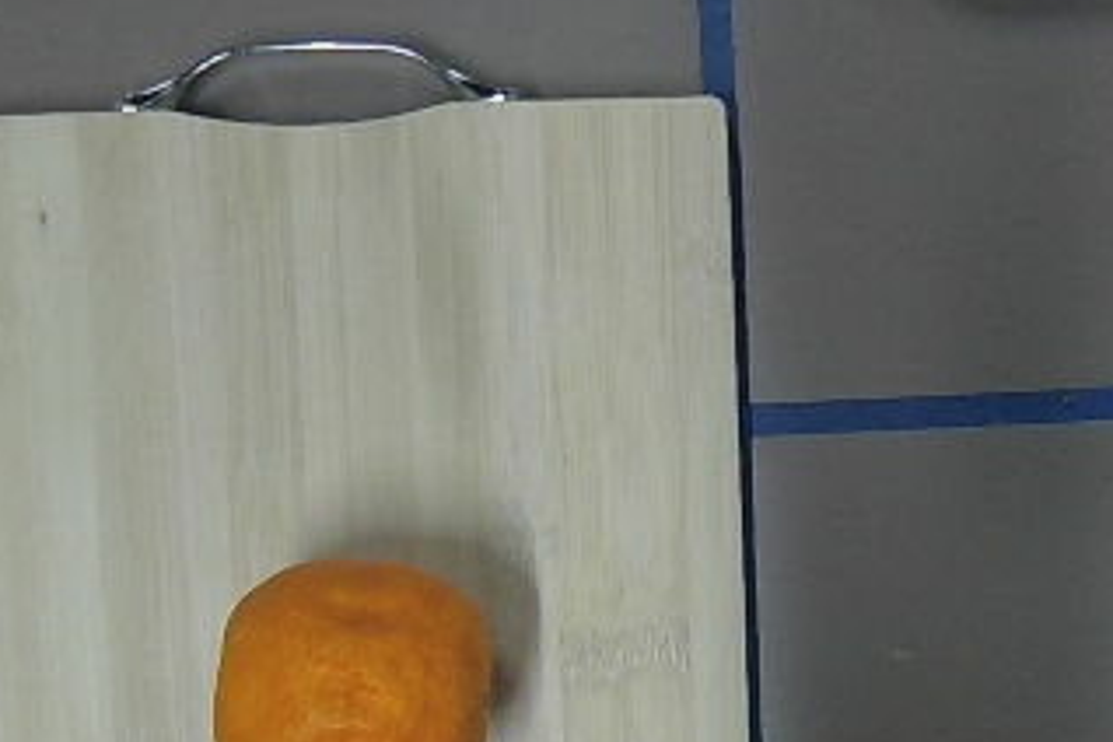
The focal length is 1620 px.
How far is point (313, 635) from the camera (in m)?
0.430
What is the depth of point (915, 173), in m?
0.481
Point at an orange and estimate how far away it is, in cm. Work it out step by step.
Location: (348, 694)
Endpoints: (215, 694), (495, 694)
Size in pixels = 495 − 215 = 280 px
Physical size ≈ 7.4 cm
Depth = focal length × physical size ÷ size in pixels = 1620 × 7.4 ÷ 280 = 42.8 cm
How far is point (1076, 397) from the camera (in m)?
0.490
